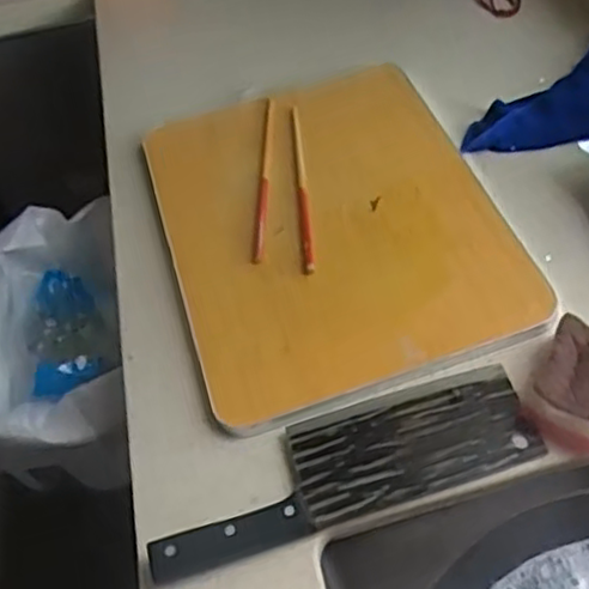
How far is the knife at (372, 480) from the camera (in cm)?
59.0
